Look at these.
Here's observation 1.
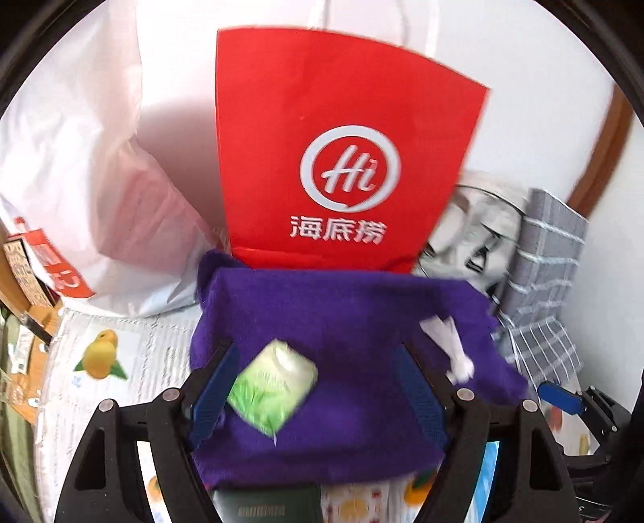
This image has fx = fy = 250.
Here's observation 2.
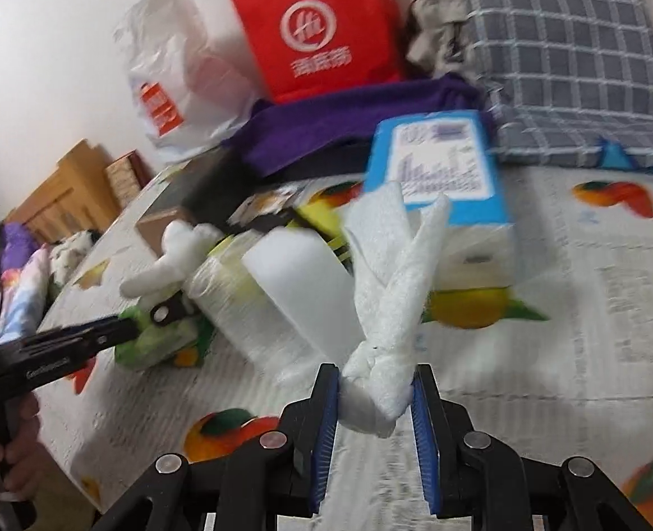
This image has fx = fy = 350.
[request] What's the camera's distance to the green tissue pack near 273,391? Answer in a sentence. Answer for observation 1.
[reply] I'd say 19.3 centimetres.
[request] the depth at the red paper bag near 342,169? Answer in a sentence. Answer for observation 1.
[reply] The red paper bag near 342,169 sits about 19.3 centimetres away.
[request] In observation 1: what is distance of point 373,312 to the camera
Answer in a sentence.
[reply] I'd estimate 29.1 centimetres.
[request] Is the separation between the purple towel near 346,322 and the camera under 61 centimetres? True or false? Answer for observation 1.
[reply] True.
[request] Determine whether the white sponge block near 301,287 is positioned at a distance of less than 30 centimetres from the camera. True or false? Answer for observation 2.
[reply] True.
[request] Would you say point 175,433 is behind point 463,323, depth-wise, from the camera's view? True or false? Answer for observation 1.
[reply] False.
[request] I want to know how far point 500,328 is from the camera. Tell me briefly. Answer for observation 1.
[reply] Depth: 26.6 centimetres.
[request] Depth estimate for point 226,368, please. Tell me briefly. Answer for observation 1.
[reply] 9.2 centimetres, roughly.
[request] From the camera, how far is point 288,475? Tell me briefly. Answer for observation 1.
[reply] 14.3 centimetres from the camera.
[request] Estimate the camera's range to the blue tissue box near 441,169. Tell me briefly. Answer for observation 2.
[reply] Close to 20.9 centimetres.
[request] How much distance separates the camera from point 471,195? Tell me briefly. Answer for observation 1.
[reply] Roughly 24.2 centimetres from the viewpoint.
